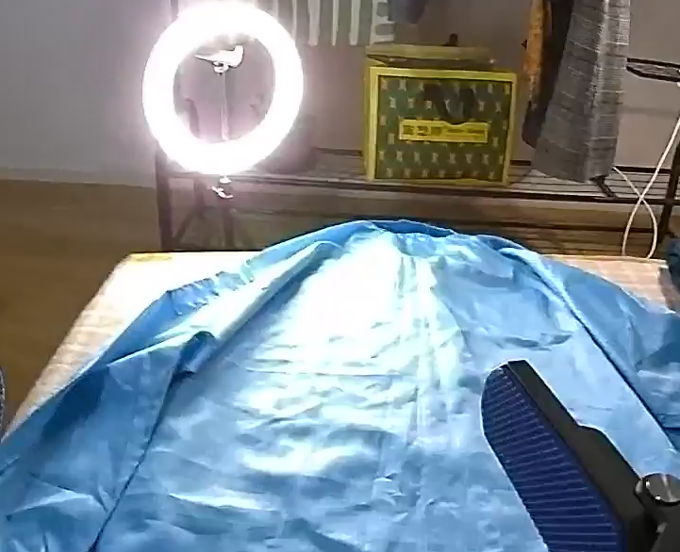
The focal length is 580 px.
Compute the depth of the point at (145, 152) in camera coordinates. 68.9 in
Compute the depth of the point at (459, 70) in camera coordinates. 47.7 in
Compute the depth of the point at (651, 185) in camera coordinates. 60.1 in
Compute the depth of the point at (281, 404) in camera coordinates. 23.5 in
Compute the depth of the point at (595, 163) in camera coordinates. 47.4 in
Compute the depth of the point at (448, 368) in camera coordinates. 25.2 in
